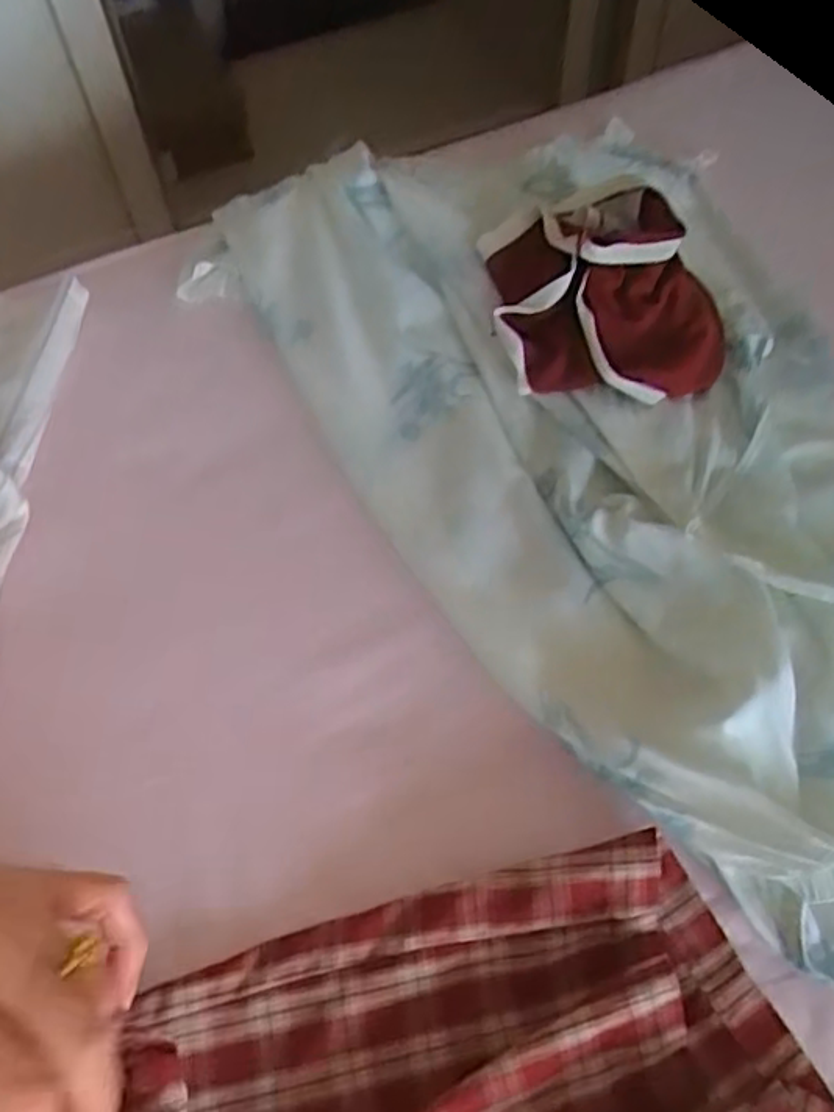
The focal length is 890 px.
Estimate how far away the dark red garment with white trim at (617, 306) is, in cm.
59.9
